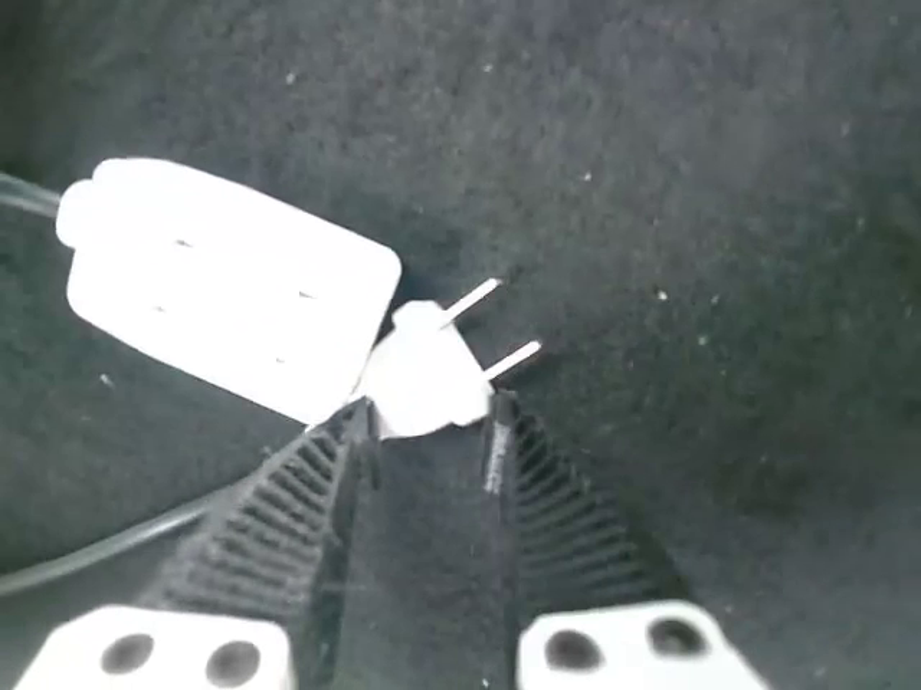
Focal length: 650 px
Suppose the white outlet strip gets bumped rightward in the photo. Does that move it toward the centre?
Yes.
Suppose the lens faces south horizontally: is the white outlet strip more to the west or east of the image centre?
East.
